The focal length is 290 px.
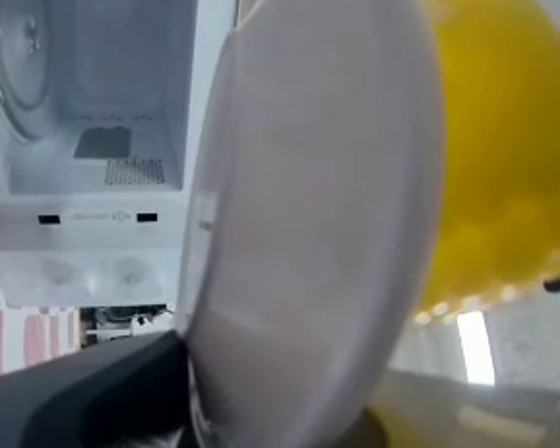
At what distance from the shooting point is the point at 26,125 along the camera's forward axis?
21.4 centimetres

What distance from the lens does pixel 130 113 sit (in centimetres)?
42.5

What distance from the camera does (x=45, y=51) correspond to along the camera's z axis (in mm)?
253

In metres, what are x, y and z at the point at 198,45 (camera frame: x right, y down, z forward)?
(-0.057, -0.140, 0.197)

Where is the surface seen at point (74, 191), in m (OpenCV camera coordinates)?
(-0.194, -0.028, 0.231)

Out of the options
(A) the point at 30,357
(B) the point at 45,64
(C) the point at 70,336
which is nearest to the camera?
(B) the point at 45,64

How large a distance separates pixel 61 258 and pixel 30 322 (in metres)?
0.21

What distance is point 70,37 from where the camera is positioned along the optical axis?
312mm

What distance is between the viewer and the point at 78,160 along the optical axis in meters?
0.28

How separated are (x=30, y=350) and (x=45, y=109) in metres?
0.36

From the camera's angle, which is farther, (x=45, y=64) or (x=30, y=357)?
(x=30, y=357)

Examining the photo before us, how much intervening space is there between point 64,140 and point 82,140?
2.4cm

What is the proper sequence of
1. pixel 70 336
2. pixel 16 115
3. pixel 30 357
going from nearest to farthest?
1. pixel 16 115
2. pixel 30 357
3. pixel 70 336

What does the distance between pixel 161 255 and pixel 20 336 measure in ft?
0.86

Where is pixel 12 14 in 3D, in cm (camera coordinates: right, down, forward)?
(-23.4, -19.6, 15.1)

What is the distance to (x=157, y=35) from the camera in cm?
36.9

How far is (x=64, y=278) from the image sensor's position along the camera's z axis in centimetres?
24.6

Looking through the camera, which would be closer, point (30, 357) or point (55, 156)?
point (55, 156)

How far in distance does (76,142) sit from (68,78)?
0.505 ft

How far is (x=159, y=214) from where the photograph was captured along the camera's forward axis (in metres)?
0.28

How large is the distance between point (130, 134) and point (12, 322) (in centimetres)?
31.2

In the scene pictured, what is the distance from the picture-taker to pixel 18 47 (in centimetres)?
17.6
